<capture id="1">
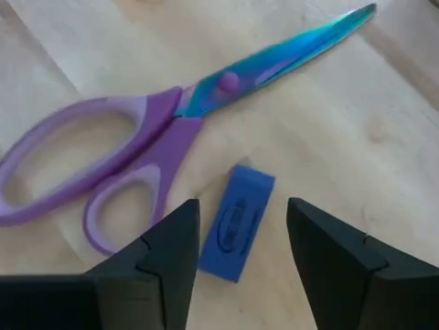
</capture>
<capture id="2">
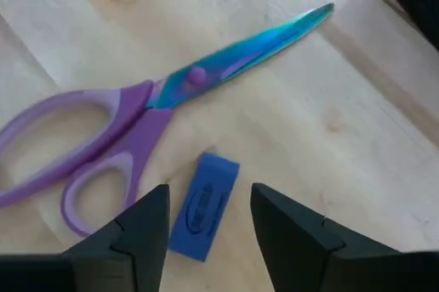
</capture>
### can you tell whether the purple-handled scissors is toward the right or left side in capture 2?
left

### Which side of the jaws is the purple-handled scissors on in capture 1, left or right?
left

